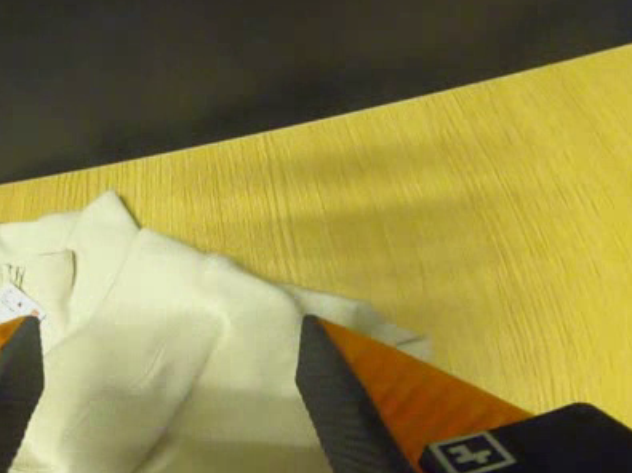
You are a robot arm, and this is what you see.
**Tell me which of the surface at <192, 165> and the surface at <269, 293> is more distant from the lens.**
surface at <192, 165>

**What distance is the garment at <135, 395> from the camera at, in mm? Digits only.**
262

**Let me know the depth of the surface at <77, 472>. Give it in mm. Digits only.**
238

**Pick the nearer of the surface at <392, 288> and the surface at <63, 469>.**
surface at <63, 469>

